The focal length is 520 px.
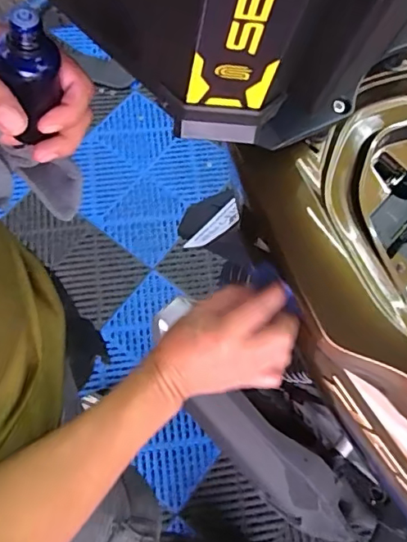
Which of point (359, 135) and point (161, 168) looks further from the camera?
point (161, 168)

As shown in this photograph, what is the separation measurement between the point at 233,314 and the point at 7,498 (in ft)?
0.690

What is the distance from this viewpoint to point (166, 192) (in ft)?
4.815

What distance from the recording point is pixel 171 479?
120.7cm

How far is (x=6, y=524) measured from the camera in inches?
13.93

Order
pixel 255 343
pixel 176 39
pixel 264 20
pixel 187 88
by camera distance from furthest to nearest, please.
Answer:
pixel 255 343, pixel 187 88, pixel 176 39, pixel 264 20

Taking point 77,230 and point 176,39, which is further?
point 77,230

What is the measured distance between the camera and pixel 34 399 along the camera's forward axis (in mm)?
458

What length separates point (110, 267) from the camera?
1.399 m

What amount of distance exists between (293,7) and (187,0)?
0.049 metres

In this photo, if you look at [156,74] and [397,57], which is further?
[397,57]

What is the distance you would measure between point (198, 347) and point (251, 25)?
27.0 centimetres

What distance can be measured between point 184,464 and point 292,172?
3.062 ft

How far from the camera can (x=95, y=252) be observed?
1.407 m

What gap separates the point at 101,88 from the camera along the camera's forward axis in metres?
1.560

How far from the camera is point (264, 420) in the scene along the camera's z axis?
79.0 cm

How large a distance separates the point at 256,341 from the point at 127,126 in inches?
48.37

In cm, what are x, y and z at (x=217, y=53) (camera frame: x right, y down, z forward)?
(0.7, -11.3, 26.6)

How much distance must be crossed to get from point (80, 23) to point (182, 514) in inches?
43.01

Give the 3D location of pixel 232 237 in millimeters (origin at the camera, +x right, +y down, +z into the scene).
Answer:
(42, -49, 756)

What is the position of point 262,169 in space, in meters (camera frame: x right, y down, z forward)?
(0.051, -0.089, 0.449)

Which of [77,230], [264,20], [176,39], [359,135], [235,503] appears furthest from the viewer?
[77,230]

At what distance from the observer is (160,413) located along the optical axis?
0.451 meters
